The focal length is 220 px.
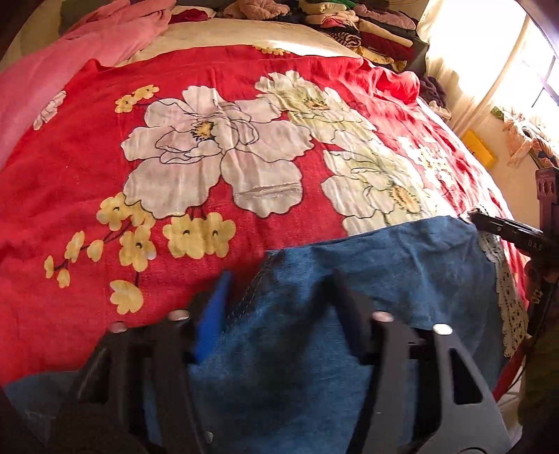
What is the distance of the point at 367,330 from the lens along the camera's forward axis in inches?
2.67

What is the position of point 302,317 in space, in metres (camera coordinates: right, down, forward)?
(0.011, 0.046, 0.097)

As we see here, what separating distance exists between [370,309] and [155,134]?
19.6 centimetres

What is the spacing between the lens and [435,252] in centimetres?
13.9

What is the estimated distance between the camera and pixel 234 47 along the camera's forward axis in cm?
28.0

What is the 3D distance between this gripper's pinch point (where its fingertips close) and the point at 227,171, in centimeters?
8.2

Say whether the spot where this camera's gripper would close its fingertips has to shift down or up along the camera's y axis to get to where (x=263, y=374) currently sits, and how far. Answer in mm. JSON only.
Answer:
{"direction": "down", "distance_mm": 35}

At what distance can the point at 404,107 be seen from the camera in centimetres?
34.7

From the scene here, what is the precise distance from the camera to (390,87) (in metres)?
0.334

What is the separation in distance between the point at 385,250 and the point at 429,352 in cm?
8.4

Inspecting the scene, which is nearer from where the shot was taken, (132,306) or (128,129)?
(132,306)

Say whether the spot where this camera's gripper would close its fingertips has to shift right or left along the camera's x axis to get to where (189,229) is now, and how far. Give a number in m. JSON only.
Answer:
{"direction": "left", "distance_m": 0.053}

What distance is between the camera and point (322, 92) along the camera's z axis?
0.258m

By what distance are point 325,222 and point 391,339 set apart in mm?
93

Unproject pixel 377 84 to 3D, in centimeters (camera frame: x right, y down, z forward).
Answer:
(19.6, -27.6, 33.2)

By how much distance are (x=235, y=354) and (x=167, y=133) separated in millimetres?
171

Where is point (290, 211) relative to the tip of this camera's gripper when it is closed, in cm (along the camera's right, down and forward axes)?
(0.7, -4.2, 0.9)

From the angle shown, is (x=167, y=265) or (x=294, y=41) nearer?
(x=167, y=265)

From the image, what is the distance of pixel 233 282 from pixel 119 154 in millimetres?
143

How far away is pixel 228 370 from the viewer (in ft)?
0.257

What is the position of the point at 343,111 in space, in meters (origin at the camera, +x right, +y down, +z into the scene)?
(0.084, -0.147, 0.248)

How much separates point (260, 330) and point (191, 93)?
219 millimetres

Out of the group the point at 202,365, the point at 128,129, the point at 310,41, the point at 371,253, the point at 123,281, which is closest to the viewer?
the point at 202,365

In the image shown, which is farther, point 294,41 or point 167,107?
point 294,41

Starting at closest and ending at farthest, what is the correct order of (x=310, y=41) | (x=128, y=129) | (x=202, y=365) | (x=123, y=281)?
(x=202, y=365) < (x=123, y=281) < (x=128, y=129) < (x=310, y=41)

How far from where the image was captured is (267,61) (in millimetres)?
247

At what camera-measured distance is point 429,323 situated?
106 millimetres
